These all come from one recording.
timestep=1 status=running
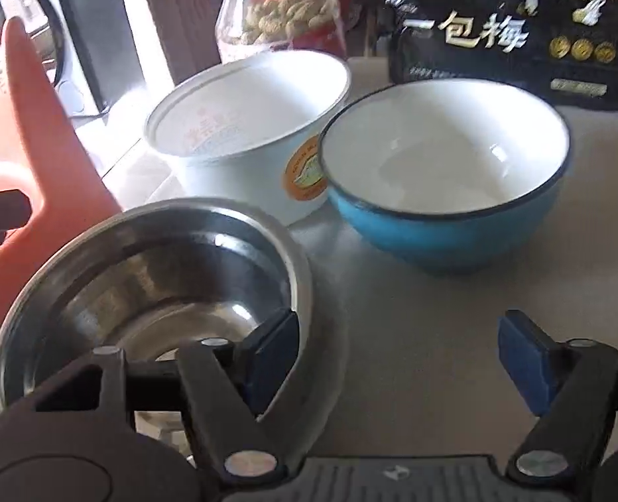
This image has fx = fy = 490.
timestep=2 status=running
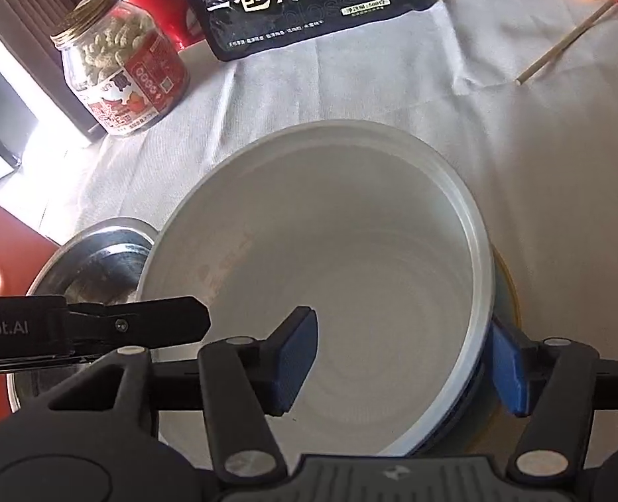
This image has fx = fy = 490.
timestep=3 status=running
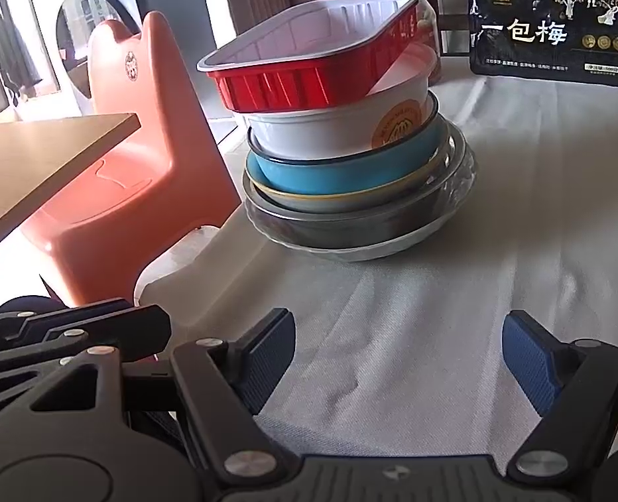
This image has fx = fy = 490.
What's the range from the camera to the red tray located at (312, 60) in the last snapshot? Approximately 0.249 metres.
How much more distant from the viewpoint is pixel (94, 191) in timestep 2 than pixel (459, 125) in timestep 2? Pixel (94, 191) in timestep 2 is 0.154 metres farther back.
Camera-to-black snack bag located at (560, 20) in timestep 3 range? About 0.504 metres.
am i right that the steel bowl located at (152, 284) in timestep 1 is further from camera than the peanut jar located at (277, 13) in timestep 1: No.
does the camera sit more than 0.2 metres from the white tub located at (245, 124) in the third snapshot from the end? Yes.
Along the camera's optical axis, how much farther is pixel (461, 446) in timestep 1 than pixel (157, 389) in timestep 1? Approximately 0.115 metres.
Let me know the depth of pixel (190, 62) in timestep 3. I'd say 1.685 metres.
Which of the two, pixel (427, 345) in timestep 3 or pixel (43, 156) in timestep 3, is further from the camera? Pixel (43, 156) in timestep 3 sits farther back.
